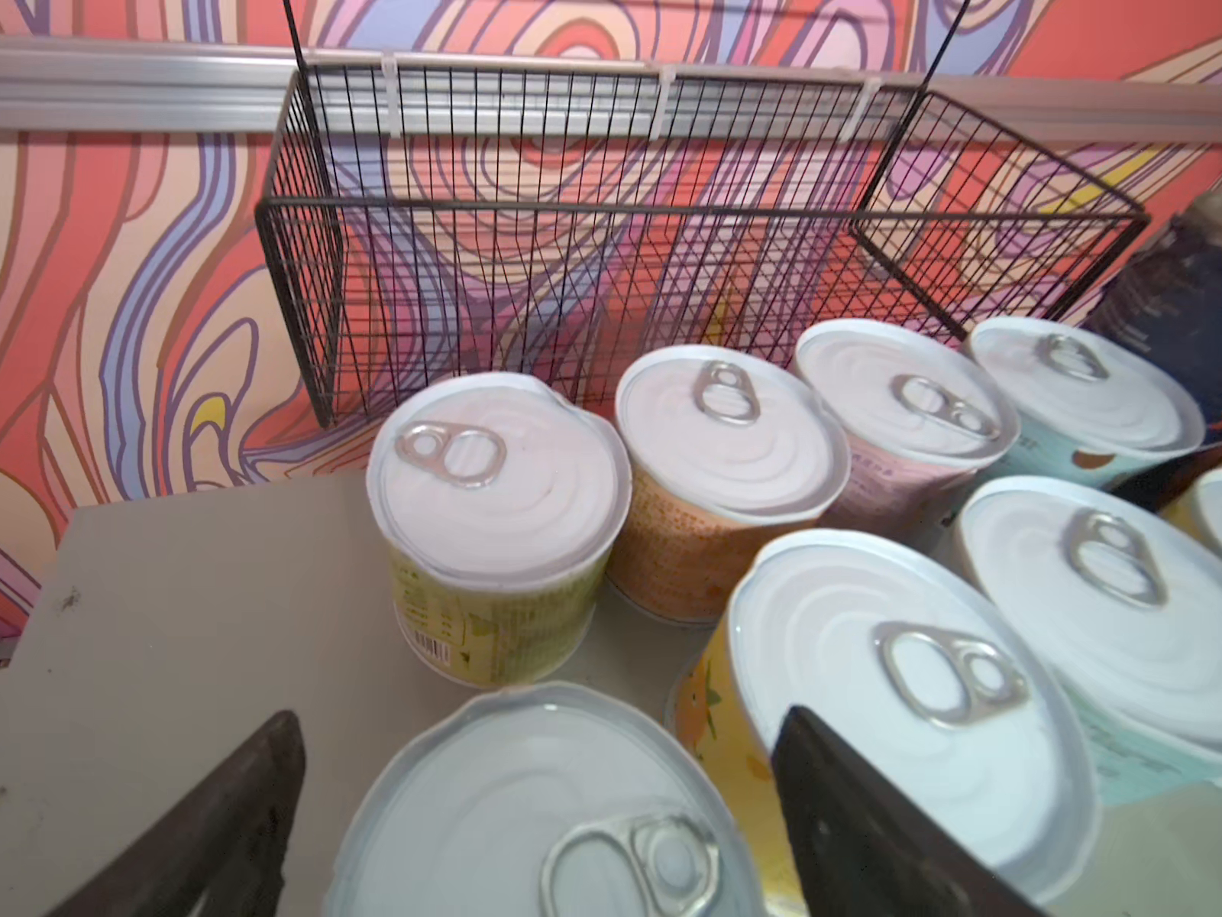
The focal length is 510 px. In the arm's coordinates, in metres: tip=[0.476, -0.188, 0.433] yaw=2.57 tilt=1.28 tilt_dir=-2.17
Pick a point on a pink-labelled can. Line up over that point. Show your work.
Pink-labelled can: pixel (928, 418)
Going straight down, the gripper lands at: (534, 747)
Error right in the image ≈ 0.138 m
Error up in the image ≈ 0.100 m
Image right, in the arm's axes = (cos(yaw), sin(yaw)) = (cos(2.57), sin(2.57)) = (-0.841, 0.541)
Image up, in the arm's axes = (-sin(yaw), cos(yaw)) = (-0.541, -0.841)
Move = error right * image right + error up * image up = 0.138 * (-0.841, 0.541) + 0.100 * (-0.541, -0.841) = (-0.170, -0.009) m
Goal = tip + move = (0.476, -0.188) + (-0.170, -0.009) = (0.306, -0.197) m
Length of the move = sqrt((-0.170)^2 + (-0.009)^2) = 0.170 m
Lined up before moving (within 0.02 m)? 0.170 >= 0.02, so no
